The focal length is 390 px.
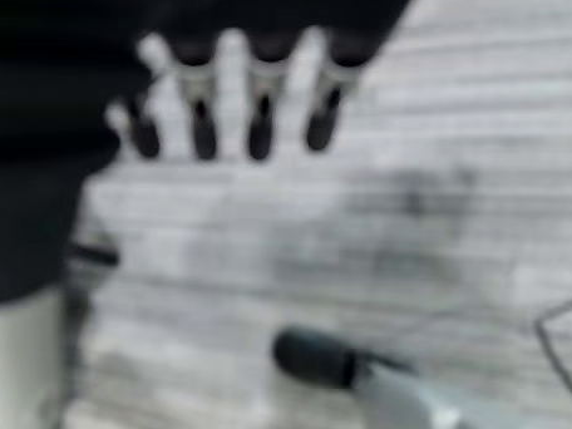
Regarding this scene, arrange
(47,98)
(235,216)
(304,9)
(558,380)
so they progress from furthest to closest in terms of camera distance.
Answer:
(235,216) → (558,380) → (304,9) → (47,98)

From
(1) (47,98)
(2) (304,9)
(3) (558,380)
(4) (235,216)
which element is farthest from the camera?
(4) (235,216)

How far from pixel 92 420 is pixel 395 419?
0.516m

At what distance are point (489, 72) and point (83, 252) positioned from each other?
674mm

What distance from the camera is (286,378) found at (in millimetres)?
556

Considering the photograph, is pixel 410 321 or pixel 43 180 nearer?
pixel 43 180

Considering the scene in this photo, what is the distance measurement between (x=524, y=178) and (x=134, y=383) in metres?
0.638

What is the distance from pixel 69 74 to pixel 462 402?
0.280 meters

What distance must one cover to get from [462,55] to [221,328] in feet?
1.821

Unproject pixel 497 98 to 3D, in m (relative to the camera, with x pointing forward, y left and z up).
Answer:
(0.623, -0.302, 0.167)

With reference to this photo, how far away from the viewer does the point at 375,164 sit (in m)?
0.626

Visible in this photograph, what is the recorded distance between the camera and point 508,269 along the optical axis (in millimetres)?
555

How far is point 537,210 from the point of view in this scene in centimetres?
57.1

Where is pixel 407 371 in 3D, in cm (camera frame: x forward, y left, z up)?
(53.8, -15.7, -20.7)

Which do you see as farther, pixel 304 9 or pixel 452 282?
pixel 452 282

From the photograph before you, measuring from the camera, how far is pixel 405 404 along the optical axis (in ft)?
0.884

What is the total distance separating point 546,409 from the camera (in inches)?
19.66

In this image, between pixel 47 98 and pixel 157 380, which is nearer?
pixel 47 98

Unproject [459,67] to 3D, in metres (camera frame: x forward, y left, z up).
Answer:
(0.647, -0.260, 0.223)

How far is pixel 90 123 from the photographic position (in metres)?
0.079

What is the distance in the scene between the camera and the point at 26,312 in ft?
0.416

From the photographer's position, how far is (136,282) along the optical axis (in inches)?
25.27

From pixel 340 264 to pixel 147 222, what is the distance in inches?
13.27
